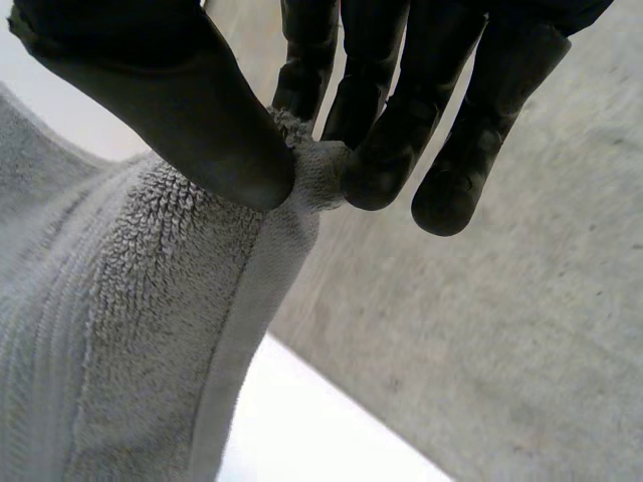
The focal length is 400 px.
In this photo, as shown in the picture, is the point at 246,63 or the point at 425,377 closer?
the point at 425,377

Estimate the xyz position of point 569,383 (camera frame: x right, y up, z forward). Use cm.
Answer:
(35.7, -20.7, 55.7)

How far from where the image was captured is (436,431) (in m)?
0.648

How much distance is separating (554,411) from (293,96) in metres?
0.626

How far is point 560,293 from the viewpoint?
565mm

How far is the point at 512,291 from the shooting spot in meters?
0.595

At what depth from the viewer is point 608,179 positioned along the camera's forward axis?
1.768 feet

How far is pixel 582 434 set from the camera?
1.797 feet

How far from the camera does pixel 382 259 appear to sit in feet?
2.297

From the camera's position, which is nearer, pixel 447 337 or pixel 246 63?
pixel 447 337

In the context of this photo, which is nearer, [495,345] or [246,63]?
[495,345]

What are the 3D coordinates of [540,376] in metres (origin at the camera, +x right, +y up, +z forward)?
(0.325, -0.203, 0.575)

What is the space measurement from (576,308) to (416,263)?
0.236 meters

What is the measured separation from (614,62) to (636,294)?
0.317 metres

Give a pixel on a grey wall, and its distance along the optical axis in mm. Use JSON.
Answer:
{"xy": [502, 332], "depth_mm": 601}

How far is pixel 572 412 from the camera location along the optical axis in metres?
0.554

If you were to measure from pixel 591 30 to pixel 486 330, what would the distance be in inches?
18.03

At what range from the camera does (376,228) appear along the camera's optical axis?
70.6 cm
